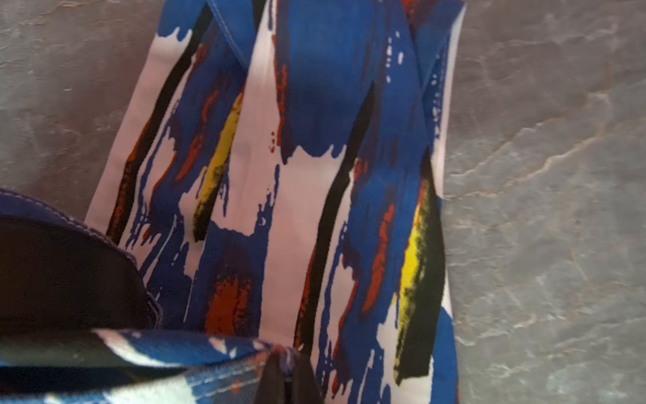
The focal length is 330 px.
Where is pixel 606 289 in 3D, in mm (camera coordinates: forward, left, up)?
(216, -165, -48)

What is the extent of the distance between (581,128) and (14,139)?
383 mm

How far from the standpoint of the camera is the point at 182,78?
0.706ft

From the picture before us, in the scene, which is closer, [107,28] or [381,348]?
[381,348]

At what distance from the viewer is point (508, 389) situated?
0.217 m

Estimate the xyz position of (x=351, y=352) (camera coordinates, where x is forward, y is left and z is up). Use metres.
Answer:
(0.190, -0.015, -0.078)

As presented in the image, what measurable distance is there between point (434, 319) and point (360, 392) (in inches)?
2.23

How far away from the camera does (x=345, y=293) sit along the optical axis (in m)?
0.192

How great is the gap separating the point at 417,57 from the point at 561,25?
89 mm

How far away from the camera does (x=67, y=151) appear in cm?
22.0

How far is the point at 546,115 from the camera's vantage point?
8.51 inches

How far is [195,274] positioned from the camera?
7.68 inches

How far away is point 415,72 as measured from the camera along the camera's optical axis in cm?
20.4

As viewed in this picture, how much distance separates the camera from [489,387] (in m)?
0.217

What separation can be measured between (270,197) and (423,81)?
11.5 cm

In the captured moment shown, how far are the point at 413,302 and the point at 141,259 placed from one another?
0.172m

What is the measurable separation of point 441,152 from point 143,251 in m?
0.201

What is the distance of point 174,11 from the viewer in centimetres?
21.8

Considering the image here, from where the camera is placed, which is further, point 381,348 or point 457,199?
point 457,199

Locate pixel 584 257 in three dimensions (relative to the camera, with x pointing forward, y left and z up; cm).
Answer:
(21.6, -15.3, -3.0)
